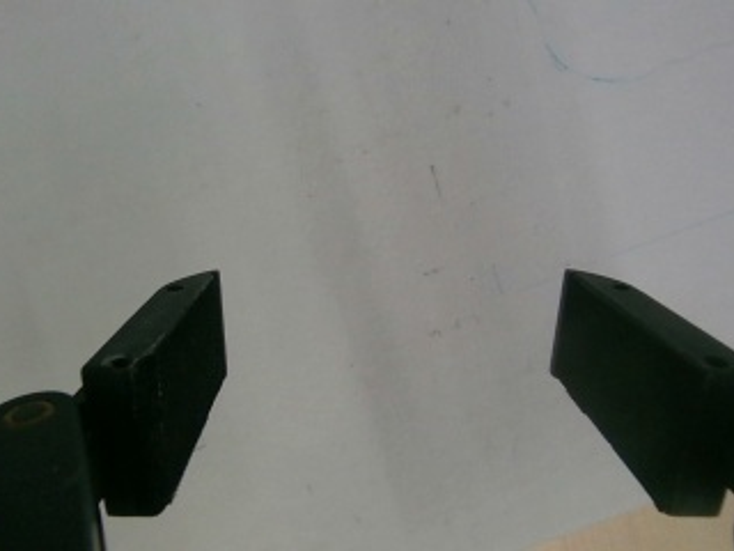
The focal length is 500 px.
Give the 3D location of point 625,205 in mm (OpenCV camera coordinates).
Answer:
(115, -31, 227)

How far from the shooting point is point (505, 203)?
221mm

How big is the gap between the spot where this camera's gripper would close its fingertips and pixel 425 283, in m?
0.111

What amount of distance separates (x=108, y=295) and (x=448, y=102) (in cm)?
16.7

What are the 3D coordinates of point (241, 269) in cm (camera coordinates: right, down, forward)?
(-5.4, -0.2, 21.3)

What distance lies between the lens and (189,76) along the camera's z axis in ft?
0.663

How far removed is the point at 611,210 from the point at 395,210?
0.097 meters

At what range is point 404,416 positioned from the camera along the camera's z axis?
227mm

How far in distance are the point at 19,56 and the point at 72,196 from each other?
0.059 meters

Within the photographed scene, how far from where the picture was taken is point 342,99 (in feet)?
0.687

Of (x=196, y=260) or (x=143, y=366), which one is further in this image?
(x=196, y=260)

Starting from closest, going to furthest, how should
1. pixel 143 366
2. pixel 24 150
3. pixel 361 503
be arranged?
pixel 143 366
pixel 24 150
pixel 361 503

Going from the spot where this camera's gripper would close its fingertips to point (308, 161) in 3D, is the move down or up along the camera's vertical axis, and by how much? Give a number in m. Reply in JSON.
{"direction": "up", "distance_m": 0.055}

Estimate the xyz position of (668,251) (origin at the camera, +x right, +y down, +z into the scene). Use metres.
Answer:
(0.136, -0.011, 0.231)

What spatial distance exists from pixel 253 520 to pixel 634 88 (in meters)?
0.256

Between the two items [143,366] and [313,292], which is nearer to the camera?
[143,366]

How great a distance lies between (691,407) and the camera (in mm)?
72

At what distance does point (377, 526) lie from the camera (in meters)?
0.232

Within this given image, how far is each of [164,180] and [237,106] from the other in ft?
0.143

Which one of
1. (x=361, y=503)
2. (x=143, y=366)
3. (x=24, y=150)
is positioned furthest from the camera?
(x=361, y=503)

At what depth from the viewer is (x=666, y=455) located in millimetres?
77

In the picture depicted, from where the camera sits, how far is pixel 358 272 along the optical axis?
0.715ft

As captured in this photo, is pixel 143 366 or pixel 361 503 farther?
pixel 361 503

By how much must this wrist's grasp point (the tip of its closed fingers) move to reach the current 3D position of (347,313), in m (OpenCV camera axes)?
(-0.012, 0.010, 0.107)

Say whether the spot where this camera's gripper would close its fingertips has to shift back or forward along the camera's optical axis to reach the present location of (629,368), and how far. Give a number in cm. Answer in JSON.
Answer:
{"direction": "back", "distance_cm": 2.8}

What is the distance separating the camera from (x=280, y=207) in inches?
8.33

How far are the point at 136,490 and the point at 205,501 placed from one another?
172 millimetres
